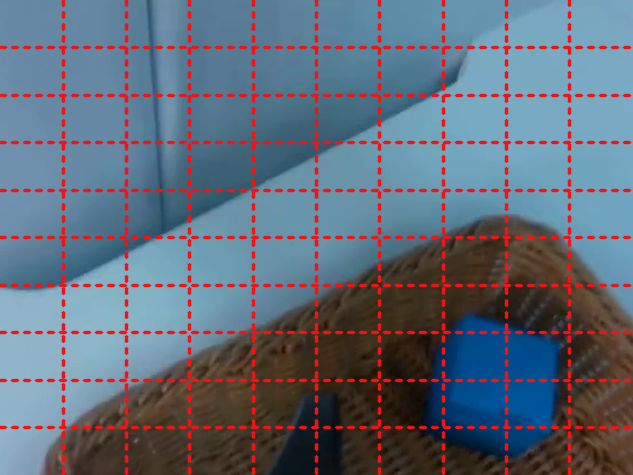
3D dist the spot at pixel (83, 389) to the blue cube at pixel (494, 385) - 0.212 m
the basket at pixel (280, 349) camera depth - 0.342 m
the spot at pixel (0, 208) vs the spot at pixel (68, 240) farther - the spot at pixel (68, 240)
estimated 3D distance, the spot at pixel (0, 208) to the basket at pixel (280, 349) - 0.165 m
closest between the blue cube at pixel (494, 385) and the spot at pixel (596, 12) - the blue cube at pixel (494, 385)
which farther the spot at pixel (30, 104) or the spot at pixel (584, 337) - the spot at pixel (584, 337)
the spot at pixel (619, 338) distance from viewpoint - 0.369 m
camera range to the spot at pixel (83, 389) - 0.374 m
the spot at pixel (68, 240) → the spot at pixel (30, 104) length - 0.116 m
